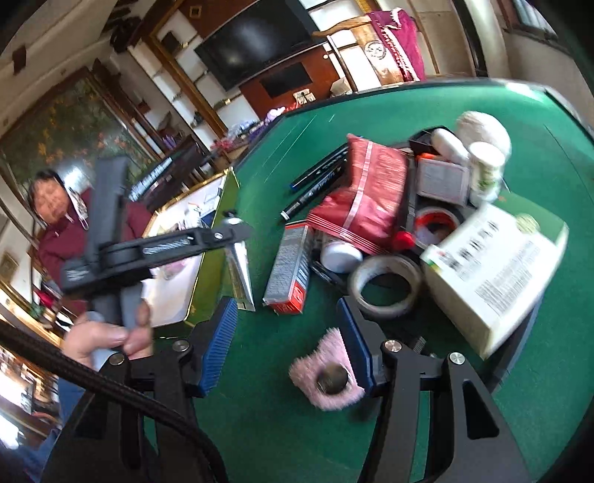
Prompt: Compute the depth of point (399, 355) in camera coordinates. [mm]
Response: 66 millimetres.

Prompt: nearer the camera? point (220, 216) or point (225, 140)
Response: Point (220, 216).

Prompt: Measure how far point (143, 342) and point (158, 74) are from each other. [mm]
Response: 3039 millimetres.

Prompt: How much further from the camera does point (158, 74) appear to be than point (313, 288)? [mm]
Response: 1639 millimetres.

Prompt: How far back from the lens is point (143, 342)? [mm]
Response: 141 millimetres.

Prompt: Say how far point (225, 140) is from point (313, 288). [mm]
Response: 2507 millimetres.

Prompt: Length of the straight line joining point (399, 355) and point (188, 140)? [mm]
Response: 3187 millimetres.

